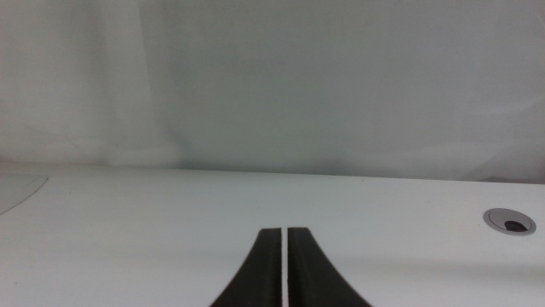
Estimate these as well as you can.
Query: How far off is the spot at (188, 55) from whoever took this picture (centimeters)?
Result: 54.9 cm
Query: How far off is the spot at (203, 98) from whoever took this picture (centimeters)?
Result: 57.8 cm
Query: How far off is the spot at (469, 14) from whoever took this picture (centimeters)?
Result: 48.9 cm
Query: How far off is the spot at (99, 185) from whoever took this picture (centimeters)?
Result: 56.7 cm
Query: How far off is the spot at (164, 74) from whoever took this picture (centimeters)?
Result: 56.6 cm
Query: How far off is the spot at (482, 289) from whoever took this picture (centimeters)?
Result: 36.7 cm
